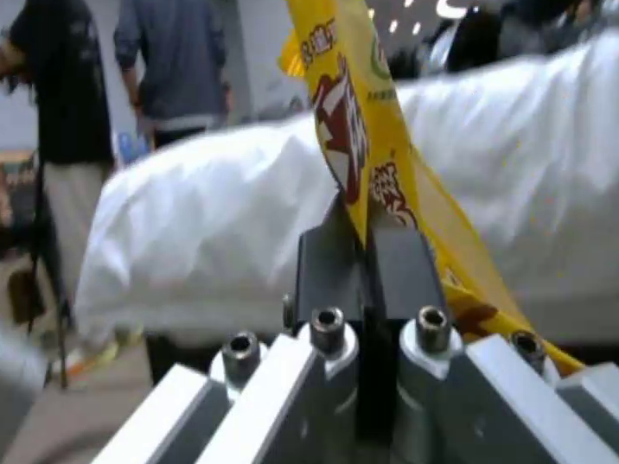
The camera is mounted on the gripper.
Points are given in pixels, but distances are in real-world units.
- distance between point (298,193) and point (239,294): 12.3cm
- distance between point (592,99) and point (541,294): 14.1cm
- distance between point (445,92) and point (539,116): 11.0cm
- viewer distance to point (539,116): 39.6cm
